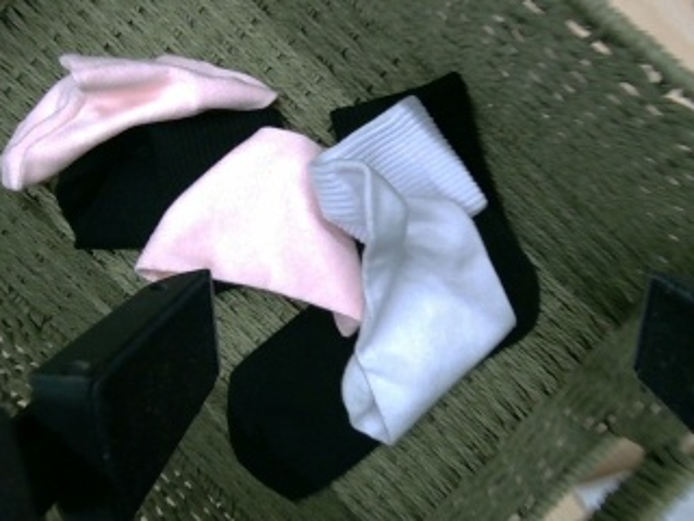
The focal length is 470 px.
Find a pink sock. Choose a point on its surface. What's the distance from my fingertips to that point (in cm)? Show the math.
Where the fingertips would meet: at (422, 287), depth ~ 11.2 cm
Pink sock: at (243, 229), depth ~ 22.7 cm
Forward = object depth - fingertip depth = 22.7 - 11.2 = 11.5 cm
Right of the fingertips ~ -7.7 cm
Down from the fingertips ~ -2.1 cm
Total distance = sqrt(forward**2 + right**2 + down**2) = sqrt(11.5**2 + (-7.7)**2 + (-2.1)**2) = 14.0 cm
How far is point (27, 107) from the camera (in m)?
0.269
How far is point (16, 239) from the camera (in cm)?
26.5
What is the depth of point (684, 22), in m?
0.261
